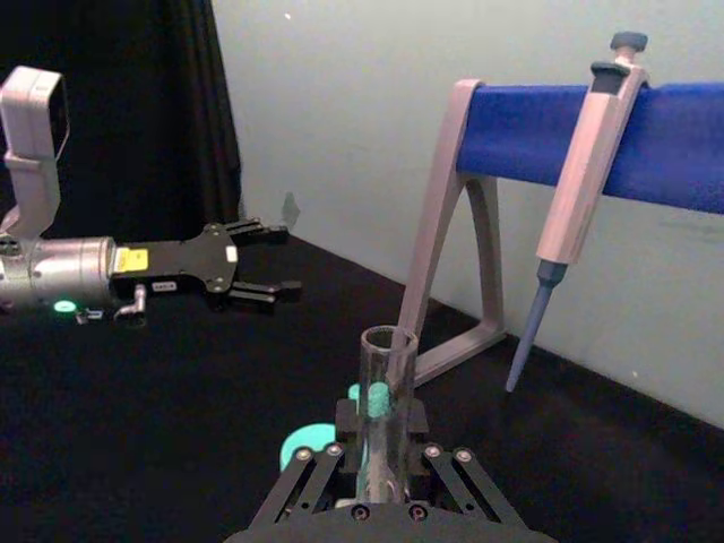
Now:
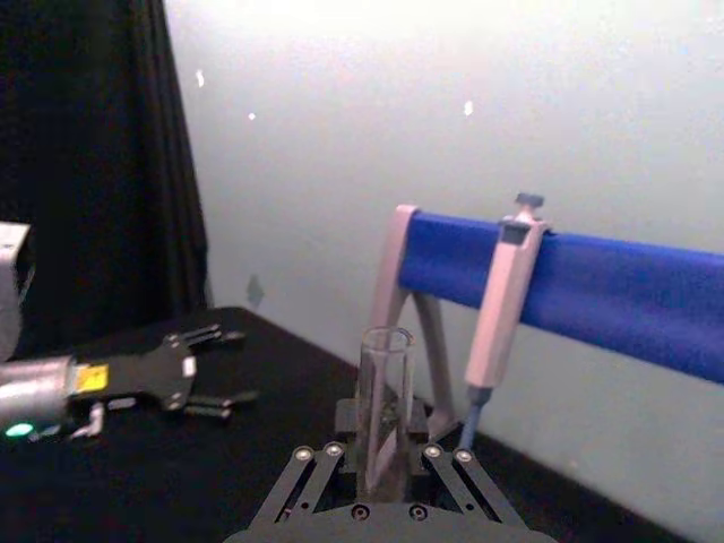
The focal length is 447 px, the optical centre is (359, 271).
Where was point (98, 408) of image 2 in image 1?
[141, 289]
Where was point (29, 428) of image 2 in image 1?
[74, 306]
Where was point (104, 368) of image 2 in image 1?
[145, 251]
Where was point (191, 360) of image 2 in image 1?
[233, 249]
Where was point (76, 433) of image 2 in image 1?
[121, 311]
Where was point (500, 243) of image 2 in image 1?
[589, 94]
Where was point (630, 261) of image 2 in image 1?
out of view
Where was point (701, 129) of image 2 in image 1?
out of view
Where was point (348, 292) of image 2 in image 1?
[391, 203]
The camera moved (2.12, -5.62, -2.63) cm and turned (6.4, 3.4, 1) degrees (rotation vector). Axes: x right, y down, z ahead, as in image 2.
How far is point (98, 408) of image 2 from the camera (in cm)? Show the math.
Same point in image 1: (141, 289)
Lens distortion: small
With the camera's turn undone = (141, 289) rotated by (-6.4, -3.4, -1) degrees = (105, 345)
Parallax in y = 345 − 408 = -63 px
Pixels from centre = 345 − 271 = 74 px
Depth = (focal length × move down − pixels from centre × move ahead) / parallax = (447 × (-5.62) − 74 × (-2.63)) / (-63) = (-2512.14 − (-194.62)) / (-63) = -2317.52 / (-63) = 36.8 cm
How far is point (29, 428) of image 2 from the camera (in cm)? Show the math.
Same point in image 1: (74, 306)
Lens distortion: small
With the camera's turn undone = (74, 306) rotated by (-6.4, -3.4, -1) degrees = (31, 365)
Parallax in y = 365 − 428 = -63 px
Pixels from centre = 365 − 271 = 94 px
Depth = (focal length × move down − pixels from centre × move ahead) / parallax = (447 × (-5.62) − 94 × (-2.63)) / (-63) = (-2512.14 − (-247.22)) / (-63) = -2264.92 / (-63) = 36.0 cm
